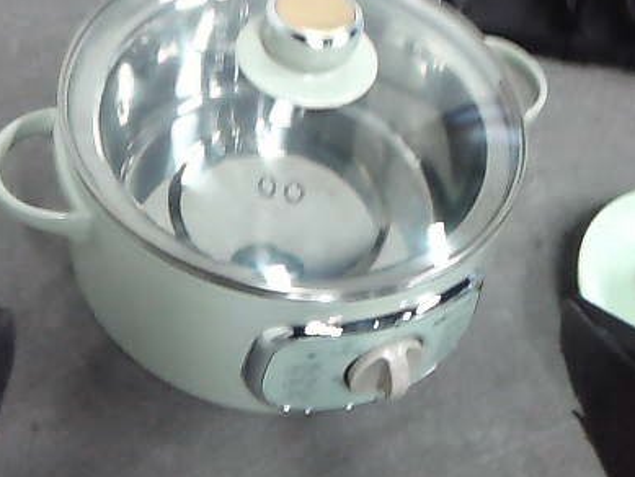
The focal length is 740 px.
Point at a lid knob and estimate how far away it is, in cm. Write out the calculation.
Location: (312, 33)
Edges: (261, 28), (363, 28)
Apparent span = 363 − 261 = 102 px
Actual span ≈ 4.8 cm
Distance = focal length × actual span / apparent span = 740 × 4.8 / 102 = 34.8 cm
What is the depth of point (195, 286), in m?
0.32
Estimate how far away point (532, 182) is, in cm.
56.5
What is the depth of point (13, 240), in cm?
47.3
